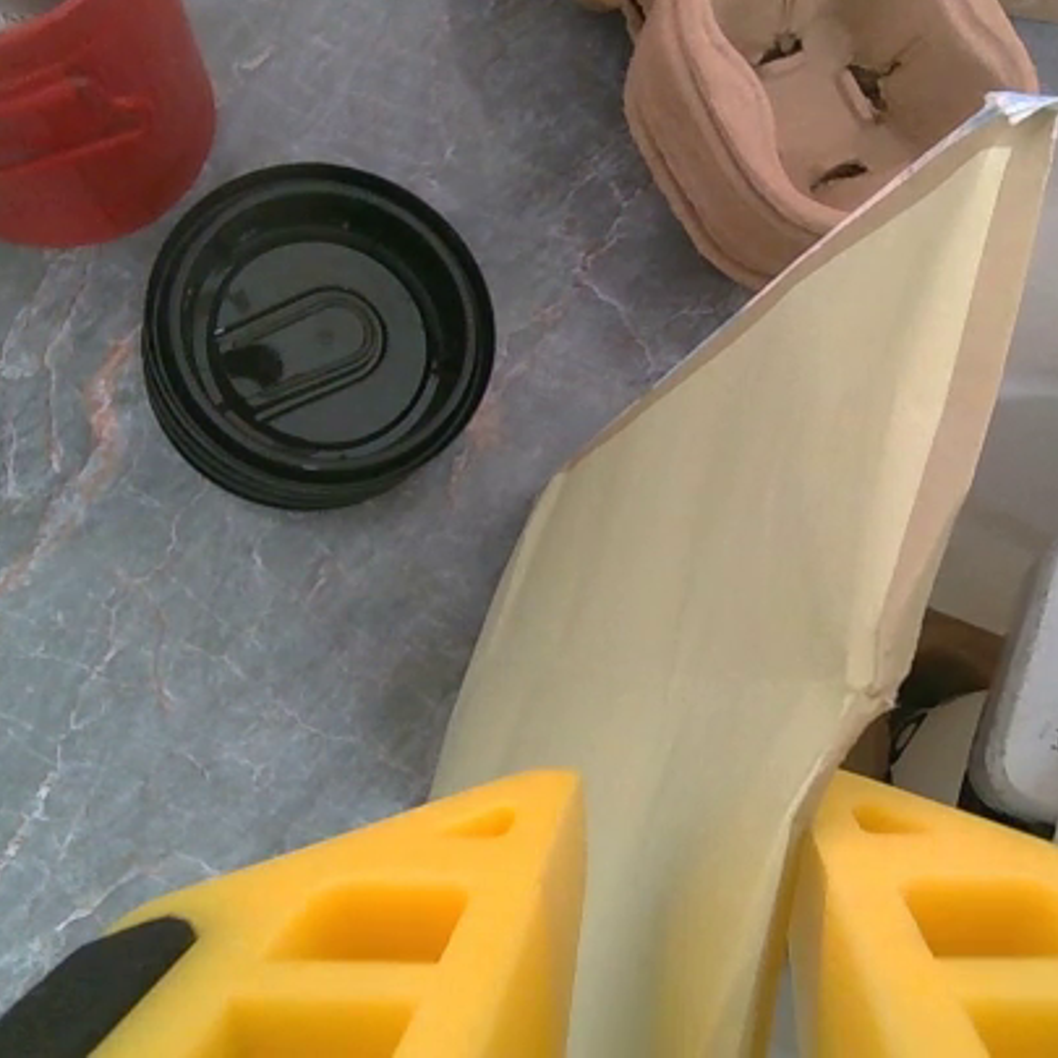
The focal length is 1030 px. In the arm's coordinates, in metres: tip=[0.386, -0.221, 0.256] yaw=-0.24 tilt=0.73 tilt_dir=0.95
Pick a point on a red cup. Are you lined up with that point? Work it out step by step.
Red cup: at (30, 79)
Spot straight below the gripper: (682, 813)
Offset right in the image: about -0.104 m
Offset up in the image: about 0.139 m
Image right, in the arm's axes = (cos(yaw), sin(yaw)) = (cos(-0.24), sin(-0.24)) = (0.971, -0.238)
Image up, in the arm's axes = (-sin(yaw), cos(yaw)) = (0.238, 0.971)
Move = offset right * image right + offset up * image up = -0.104 * (0.971, -0.238) + 0.139 * (0.238, 0.971) = (-0.068, 0.160) m
Target = tip + move = (0.386, -0.221) + (-0.068, 0.160) = (0.318, -0.061) m
Length of the move = sqrt((-0.068)^2 + 0.160^2) = 0.174 m
Lined up (within 0.02 m)? 0.174 >= 0.02, so no
